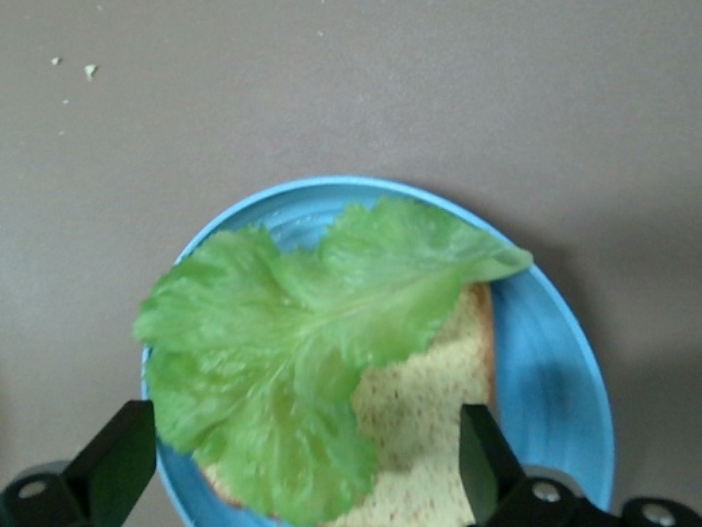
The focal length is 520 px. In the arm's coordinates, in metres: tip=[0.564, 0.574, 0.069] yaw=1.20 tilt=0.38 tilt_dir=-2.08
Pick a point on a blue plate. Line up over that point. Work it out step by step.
Blue plate: pixel (557, 425)
Going straight down, the gripper lands at: (342, 387)
Gap right in the image ≈ 0.073 m
Gap up in the image ≈ -0.018 m
Image right, in the arm's axes = (cos(yaw), sin(yaw)) = (cos(1.20), sin(1.20)) = (0.362, 0.932)
Image up, in the arm's axes = (-sin(yaw), cos(yaw)) = (-0.932, 0.362)
Move = gap right × image right + gap up × image up = 0.073 × (0.362, 0.932) + (-0.018) × (-0.932, 0.362) = (0.043, 0.062) m
New position = tip + move = (0.564, 0.574) + (0.043, 0.062) = (0.607, 0.636) m
Length of the move = √(0.043² + 0.062²) = 0.075 m
Lined up to begin with (within 0.02 m)? 0.075 ≥ 0.02, so no
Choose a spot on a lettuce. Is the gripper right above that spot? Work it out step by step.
Lettuce: pixel (260, 334)
Going straight down, the gripper lands at: (342, 387)
Gap right in the image ≈ -0.037 m
Gap up in the image ≈ 0.015 m
Image right, in the arm's axes = (cos(yaw), sin(yaw)) = (cos(1.20), sin(1.20)) = (0.362, 0.932)
Image up, in the arm's axes = (-sin(yaw), cos(yaw)) = (-0.932, 0.362)
Move = gap right × image right + gap up × image up = -0.037 × (0.362, 0.932) + 0.015 × (-0.932, 0.362) = (-0.027, -0.029) m
New position = tip + move = (0.564, 0.574) + (-0.027, -0.029) = (0.537, 0.545) m
Length of the move = √((-0.027)² + (-0.029)²) = 0.040 m
Lined up (within 0.02 m)? 0.040 ≥ 0.02, so no
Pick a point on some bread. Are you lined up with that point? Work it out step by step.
Bread: pixel (407, 402)
Going straight down, the gripper lands at: (342, 387)
Gap right in the image ≈ 0.019 m
Gap up in the image ≈ -0.012 m
Image right, in the arm's axes = (cos(yaw), sin(yaw)) = (cos(1.20), sin(1.20)) = (0.362, 0.932)
Image up, in the arm's axes = (-sin(yaw), cos(yaw)) = (-0.932, 0.362)
Move = gap right × image right + gap up × image up = 0.019 × (0.362, 0.932) + (-0.012) × (-0.932, 0.362) = (0.018, 0.013) m
New position = tip + move = (0.564, 0.574) + (0.018, 0.013) = (0.582, 0.587) m
Length of the move = √(0.018² + 0.013²) = 0.022 m
Lined up (within 0.02 m)? 0.022 ≥ 0.02, so no
